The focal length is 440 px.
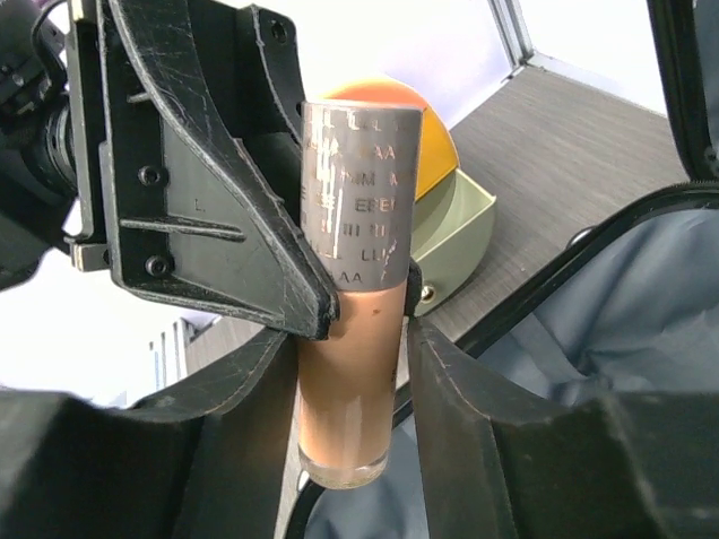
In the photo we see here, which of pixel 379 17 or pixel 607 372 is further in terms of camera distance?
pixel 379 17

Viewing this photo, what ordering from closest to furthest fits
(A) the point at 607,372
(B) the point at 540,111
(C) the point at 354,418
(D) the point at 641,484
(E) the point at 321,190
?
(D) the point at 641,484 → (E) the point at 321,190 → (C) the point at 354,418 → (A) the point at 607,372 → (B) the point at 540,111

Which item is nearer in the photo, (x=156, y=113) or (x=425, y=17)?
(x=156, y=113)

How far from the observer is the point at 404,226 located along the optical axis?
0.116 metres

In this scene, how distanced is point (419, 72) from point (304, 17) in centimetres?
19.5

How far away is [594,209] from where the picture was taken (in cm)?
46.4

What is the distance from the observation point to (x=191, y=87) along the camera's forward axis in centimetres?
12.8

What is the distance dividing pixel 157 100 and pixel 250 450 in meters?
0.095

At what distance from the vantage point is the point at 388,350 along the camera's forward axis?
0.416 ft

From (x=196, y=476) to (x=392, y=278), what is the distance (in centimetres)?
7.3

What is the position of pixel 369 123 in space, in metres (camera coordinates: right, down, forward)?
(0.002, -0.033, 0.101)

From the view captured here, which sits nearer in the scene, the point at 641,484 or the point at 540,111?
the point at 641,484

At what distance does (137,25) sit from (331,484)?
0.146 m

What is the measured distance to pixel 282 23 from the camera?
6.64 inches

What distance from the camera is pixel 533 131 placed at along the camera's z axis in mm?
571

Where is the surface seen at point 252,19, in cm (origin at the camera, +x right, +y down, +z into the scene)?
(-3.9, -9.1, 16.0)

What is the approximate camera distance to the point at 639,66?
0.503 metres

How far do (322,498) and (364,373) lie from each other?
263mm

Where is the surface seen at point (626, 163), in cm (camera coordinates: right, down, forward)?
(28.8, -11.4, 47.1)

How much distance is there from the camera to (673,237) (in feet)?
1.032

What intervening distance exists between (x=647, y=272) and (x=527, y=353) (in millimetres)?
107

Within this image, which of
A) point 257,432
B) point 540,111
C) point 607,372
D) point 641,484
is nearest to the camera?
point 641,484

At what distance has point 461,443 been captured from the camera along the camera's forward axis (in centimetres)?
6.3
